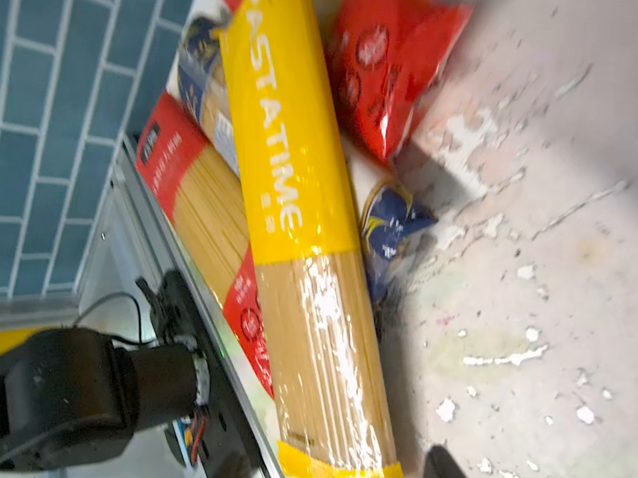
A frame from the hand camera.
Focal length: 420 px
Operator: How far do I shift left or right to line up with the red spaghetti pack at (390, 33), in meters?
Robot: That's 0.034 meters to the right.
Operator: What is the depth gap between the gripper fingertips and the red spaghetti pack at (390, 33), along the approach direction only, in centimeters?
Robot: Approx. 16.6 centimeters.
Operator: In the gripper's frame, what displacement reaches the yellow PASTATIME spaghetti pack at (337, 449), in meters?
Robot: Move the gripper 0.006 meters to the right, 0.112 meters down and 0.090 meters forward.
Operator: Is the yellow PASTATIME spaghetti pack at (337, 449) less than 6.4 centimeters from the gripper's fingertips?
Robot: No
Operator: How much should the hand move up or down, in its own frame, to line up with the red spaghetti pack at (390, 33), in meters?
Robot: For the arm to point straight at the red spaghetti pack at (390, 33), its up/down shift in the gripper's own frame is 0.076 meters up.
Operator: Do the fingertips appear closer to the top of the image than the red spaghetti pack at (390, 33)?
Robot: No.
